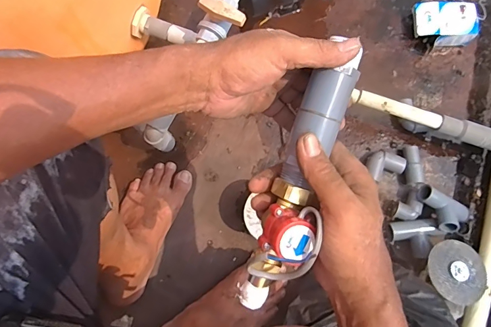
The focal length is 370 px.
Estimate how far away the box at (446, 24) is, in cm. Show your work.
Edges: (412, 24), (480, 24)
Actual size: about 14.6 cm
Size in the image = 480 - 412 = 68 px
Depth = focal length * actual size / size in the image = 370 * 14.6 / 68 = 79.4 cm
